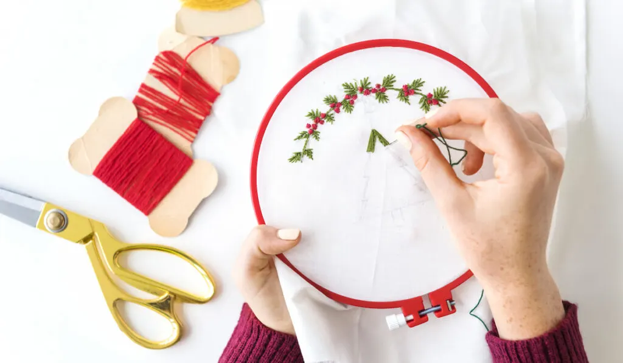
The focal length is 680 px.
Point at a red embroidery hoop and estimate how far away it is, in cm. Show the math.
Pixel: (412, 303)
Opposite edges: (350, 44), (410, 326)
Size in pixels = sqrt((410 - 350)^2 + (326 - 44)^2) = 288 px
Real size: about 16.4 cm
Depth = focal length * real size / size in pixels = 680 * 16.4 / 288 = 38.7 cm
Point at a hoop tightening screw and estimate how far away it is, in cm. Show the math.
Pixel: (404, 319)
Opposite edges: (387, 323), (455, 303)
Size in pixels = sqrt((455 - 387)^2 + (323 - 303)^2) = 71 px
Real size: about 4.1 cm
Depth = focal length * real size / size in pixels = 680 * 4.1 / 71 = 39.3 cm
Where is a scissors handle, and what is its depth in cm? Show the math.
Pixel: (112, 267)
Opposite edges: (44, 207), (180, 322)
Size in pixels = sqrt((180 - 44)^2 + (322 - 207)^2) = 178 px
Real size: about 11.1 cm
Depth = focal length * real size / size in pixels = 680 * 11.1 / 178 = 42.4 cm
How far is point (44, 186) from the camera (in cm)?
43.2
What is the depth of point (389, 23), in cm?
40.8
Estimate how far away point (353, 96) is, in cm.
38.8
